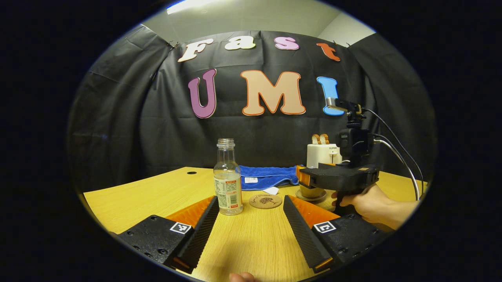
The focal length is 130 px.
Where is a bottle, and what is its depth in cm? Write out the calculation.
Pixel: (225, 170)
Edge pixels: (213, 177), (240, 175)
Span in the image = sqrt((240 - 213)**2 + (177 - 175)**2) = 27 px
True span ~ 5.6 cm
Distance = focal length * true span / span in the image = 130 * 5.6 / 27 = 27.0 cm
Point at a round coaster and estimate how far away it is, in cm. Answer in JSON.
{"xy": [262, 201], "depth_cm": 32.2}
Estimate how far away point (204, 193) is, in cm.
38.0
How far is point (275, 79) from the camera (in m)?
0.602
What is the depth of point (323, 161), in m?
0.449
